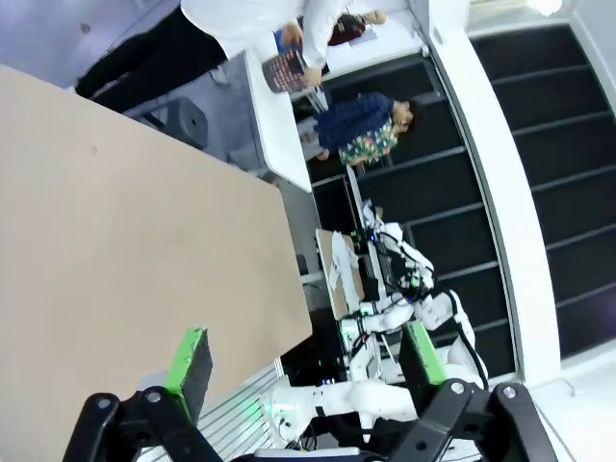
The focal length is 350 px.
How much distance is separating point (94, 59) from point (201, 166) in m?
1.466

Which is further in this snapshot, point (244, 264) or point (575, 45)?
point (575, 45)

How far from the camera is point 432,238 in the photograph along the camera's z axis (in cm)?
356.9

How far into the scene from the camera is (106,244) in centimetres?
50.8

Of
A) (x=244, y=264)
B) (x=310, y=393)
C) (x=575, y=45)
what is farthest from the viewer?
(x=575, y=45)

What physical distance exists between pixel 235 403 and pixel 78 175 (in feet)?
2.557

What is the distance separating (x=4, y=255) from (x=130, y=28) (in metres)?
2.344

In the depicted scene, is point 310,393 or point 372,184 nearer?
point 310,393

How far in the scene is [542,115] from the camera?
10.128ft

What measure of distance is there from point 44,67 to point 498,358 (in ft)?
15.069

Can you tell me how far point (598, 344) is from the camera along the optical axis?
2836mm

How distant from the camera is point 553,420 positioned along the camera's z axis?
7.371 feet

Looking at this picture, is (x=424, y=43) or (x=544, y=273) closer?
(x=544, y=273)

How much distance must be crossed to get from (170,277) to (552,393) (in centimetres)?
379.4

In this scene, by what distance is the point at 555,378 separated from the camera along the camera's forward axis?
2937 millimetres

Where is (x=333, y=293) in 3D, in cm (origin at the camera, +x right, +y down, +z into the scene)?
(17.6, 36.8, 224.3)

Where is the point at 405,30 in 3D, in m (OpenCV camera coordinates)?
(1.160, -2.409, 3.476)

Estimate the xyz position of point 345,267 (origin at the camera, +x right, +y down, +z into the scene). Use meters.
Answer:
(0.311, 0.247, 2.790)

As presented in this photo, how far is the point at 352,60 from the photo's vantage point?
366.3 cm

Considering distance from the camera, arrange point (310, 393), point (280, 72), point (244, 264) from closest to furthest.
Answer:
point (244, 264) < point (310, 393) < point (280, 72)

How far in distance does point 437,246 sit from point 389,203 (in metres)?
0.700

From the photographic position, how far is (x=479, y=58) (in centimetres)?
328.5

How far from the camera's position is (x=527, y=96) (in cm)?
313.4
